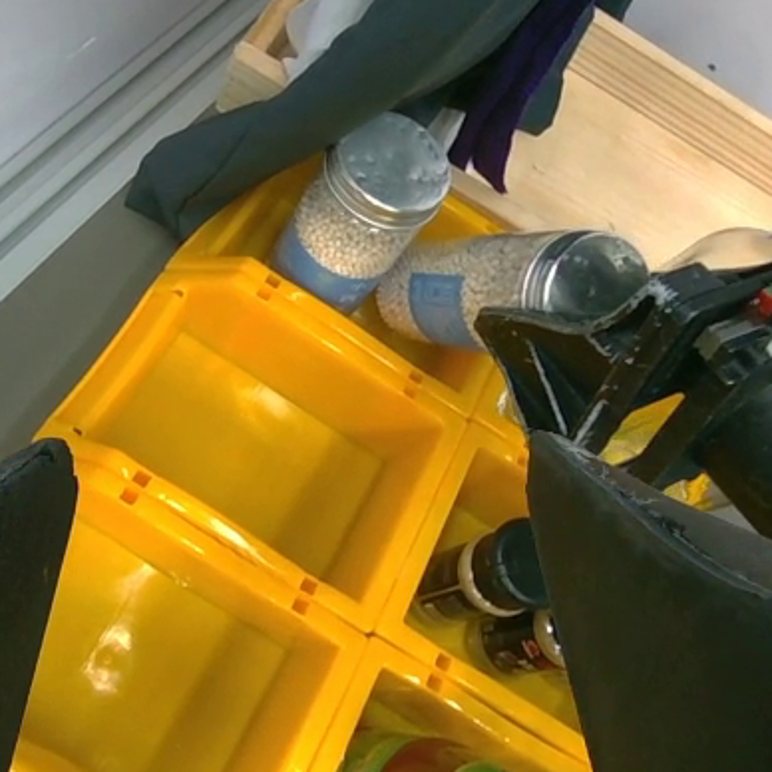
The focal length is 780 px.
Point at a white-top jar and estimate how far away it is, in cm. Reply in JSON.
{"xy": [383, 184], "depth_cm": 34.4}
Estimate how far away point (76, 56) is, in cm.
51.5
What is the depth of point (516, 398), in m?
0.317
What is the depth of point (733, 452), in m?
0.245
